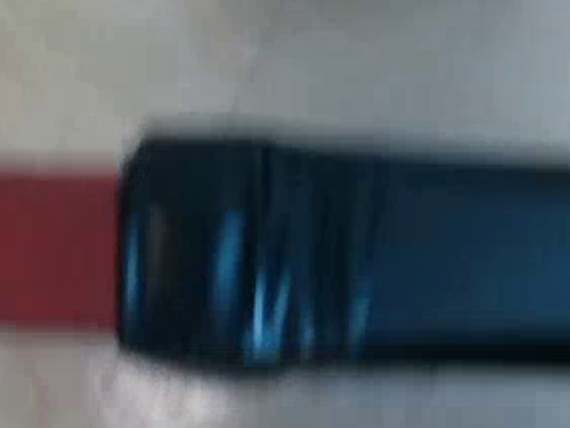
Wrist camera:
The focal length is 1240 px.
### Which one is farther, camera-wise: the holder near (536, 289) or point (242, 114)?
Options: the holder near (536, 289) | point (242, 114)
point (242, 114)

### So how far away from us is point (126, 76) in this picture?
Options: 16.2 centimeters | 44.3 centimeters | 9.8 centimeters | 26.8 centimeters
16.2 centimeters

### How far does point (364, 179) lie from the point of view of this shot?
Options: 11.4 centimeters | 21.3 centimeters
11.4 centimeters

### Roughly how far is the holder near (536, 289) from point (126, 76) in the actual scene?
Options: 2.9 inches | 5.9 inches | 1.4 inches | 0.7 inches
2.9 inches

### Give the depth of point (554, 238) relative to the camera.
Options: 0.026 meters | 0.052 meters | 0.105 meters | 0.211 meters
0.105 meters

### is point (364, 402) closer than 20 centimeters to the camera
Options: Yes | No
Yes

